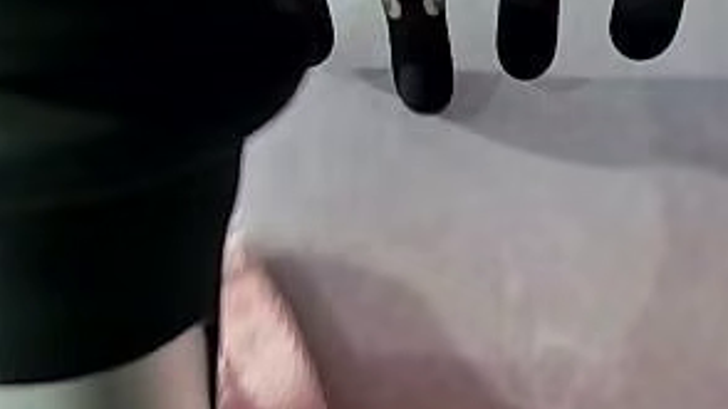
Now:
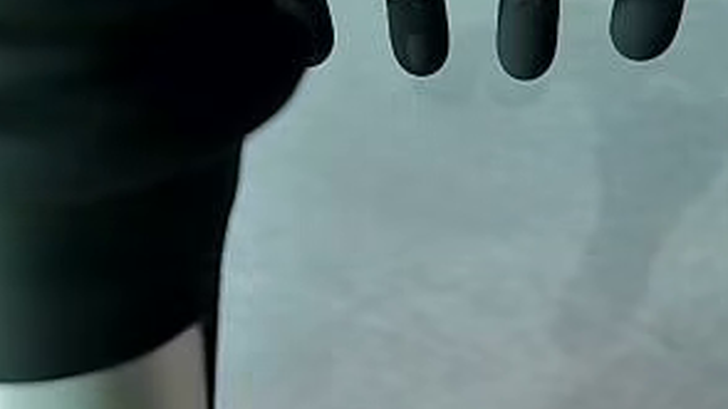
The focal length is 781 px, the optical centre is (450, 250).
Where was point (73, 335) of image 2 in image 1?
on the gripper
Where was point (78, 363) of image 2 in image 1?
on the gripper
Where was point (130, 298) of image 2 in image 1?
on the gripper
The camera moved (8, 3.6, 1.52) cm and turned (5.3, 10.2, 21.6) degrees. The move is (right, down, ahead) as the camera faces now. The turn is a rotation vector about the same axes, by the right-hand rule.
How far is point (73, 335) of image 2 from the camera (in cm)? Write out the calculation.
Match in image 1: it moves with the camera, so can't triangulate
Depth ≈ 6.3 cm
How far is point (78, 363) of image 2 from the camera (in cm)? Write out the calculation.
Match in image 1: it moves with the camera, so can't triangulate
Depth ≈ 6.5 cm
